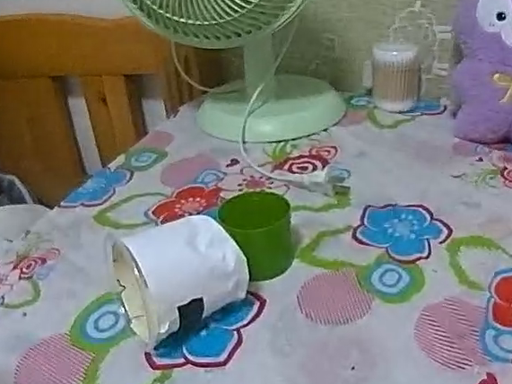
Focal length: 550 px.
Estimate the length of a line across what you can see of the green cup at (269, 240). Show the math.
True span: about 6.8 cm
Edge pixels: (243, 192), (286, 270)
Apparent span = sqrt((286 - 243)^2 + (270 - 192)^2) = 89 px
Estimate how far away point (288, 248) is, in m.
0.40
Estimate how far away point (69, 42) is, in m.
0.73
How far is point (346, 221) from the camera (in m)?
0.45
